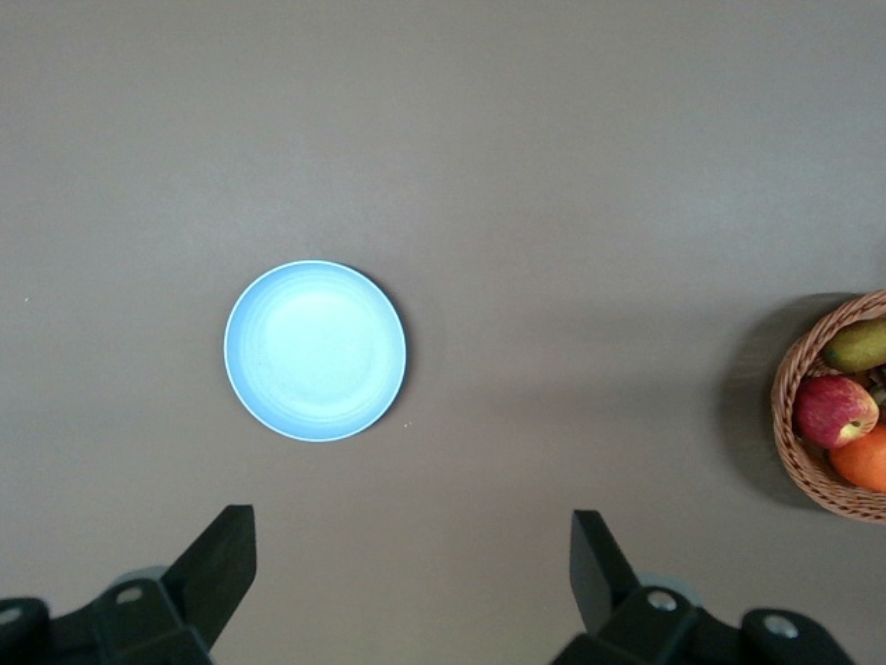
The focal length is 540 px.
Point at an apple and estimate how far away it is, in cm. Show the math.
Pixel: (835, 412)
Opposite edges: (836, 376), (836, 446)
Apparent size = 446 - 376 = 70 px
Actual size ≈ 7.0 cm
Distance from the camera = focal length · actual size / apparent size = 540 · 7.0 / 70 = 54.0 cm
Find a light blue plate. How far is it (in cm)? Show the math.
Pixel: (314, 340)
Opposite edges: (224, 351), (404, 351)
Apparent size = 404 - 224 = 180 px
Actual size ≈ 19.7 cm
Distance from the camera = focal length · actual size / apparent size = 540 · 19.7 / 180 = 59.1 cm
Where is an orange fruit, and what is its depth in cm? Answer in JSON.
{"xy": [860, 460], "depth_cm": 54.0}
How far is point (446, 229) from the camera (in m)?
0.58
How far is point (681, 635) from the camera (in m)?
0.10
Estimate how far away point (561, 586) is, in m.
0.64
